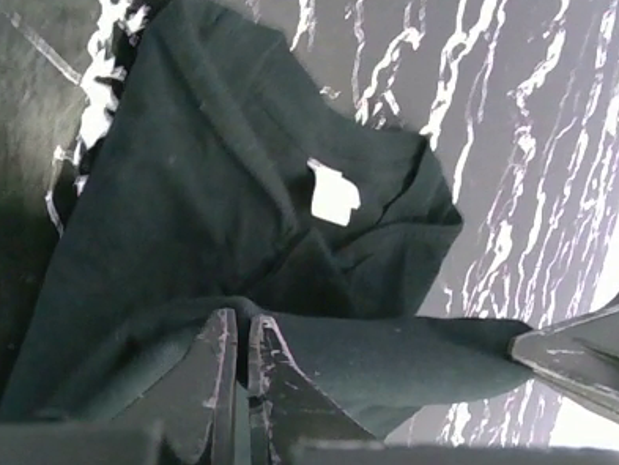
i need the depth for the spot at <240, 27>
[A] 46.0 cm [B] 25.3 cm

B

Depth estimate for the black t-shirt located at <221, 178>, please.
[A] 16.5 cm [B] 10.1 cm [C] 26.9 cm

C

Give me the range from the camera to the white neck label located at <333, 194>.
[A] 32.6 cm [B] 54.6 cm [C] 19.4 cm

A

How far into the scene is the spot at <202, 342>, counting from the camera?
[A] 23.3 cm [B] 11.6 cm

B

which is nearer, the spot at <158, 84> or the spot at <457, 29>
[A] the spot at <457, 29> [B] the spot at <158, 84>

B

